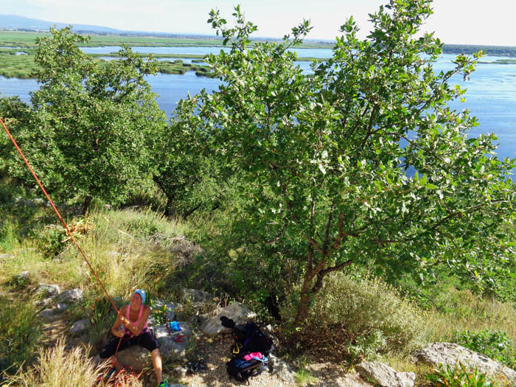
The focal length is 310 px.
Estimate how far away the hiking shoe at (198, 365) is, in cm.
425.0
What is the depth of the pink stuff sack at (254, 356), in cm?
422.7
